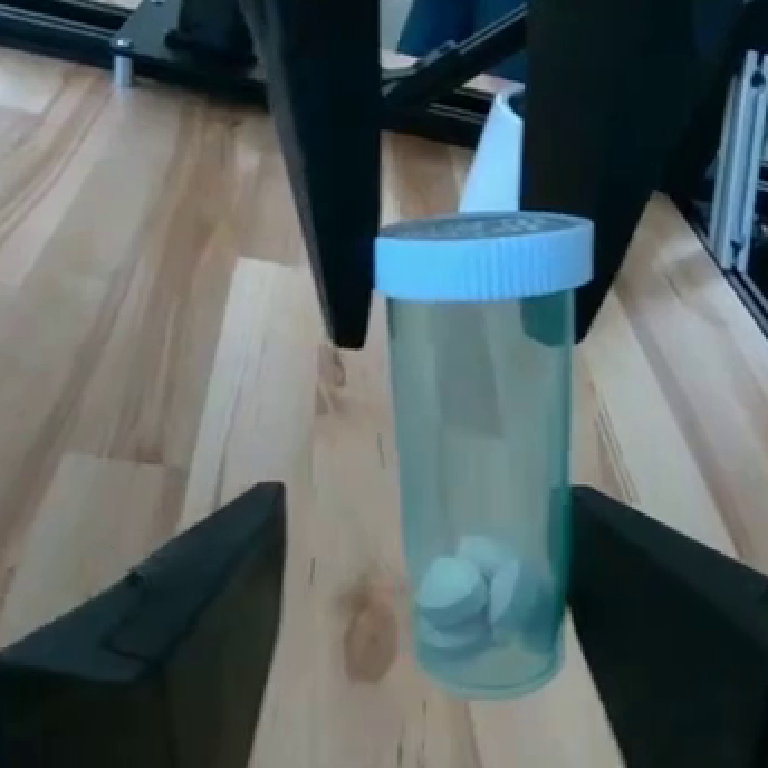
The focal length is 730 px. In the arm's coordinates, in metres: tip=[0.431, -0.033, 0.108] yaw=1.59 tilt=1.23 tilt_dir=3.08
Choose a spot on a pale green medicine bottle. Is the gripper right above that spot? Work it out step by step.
Pale green medicine bottle: pixel (481, 501)
Spot straight below the gripper: (436, 520)
Offset right in the image: about 0.000 m
Offset up in the image: about -0.014 m (measured in the arm's xy plane; from this camera angle, the point appears above the landing spot)
Image right, in the arm's axes = (cos(yaw), sin(yaw)) = (cos(1.59), sin(1.59)) = (-0.019, 1.000)
Image up, in the arm's axes = (-sin(yaw), cos(yaw)) = (-1.000, -0.019)
Move = offset right * image right + offset up * image up = 0.000 * (-0.019, 1.000) + (-0.014) * (-1.000, -0.019) = (0.014, 0.000) m
New position = tip + move = (0.431, -0.033) + (0.014, 0.000) = (0.445, -0.033) m
Length of the move = sqrt(0.014^2 + 0.000^2) = 0.014 m
Lined up (within 0.02 m)? 0.014 < 0.02, so yes
